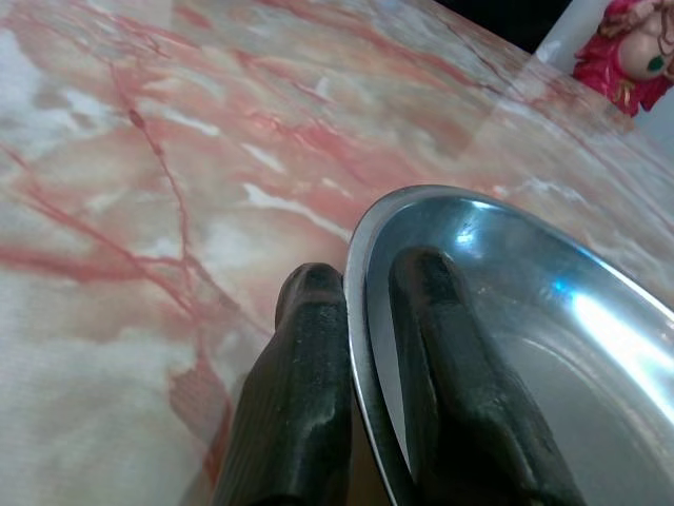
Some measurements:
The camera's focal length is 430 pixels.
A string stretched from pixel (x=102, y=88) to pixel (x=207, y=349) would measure 13.5 centimetres.
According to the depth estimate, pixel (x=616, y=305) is 19.8 centimetres from the camera.
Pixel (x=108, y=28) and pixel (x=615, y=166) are 48.3 centimetres apart.
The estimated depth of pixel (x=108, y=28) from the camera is 22.1 centimetres.
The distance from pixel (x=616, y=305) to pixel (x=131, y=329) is 20.3 centimetres.
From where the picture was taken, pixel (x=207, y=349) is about 12.3 centimetres away.
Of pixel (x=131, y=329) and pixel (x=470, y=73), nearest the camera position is pixel (x=131, y=329).
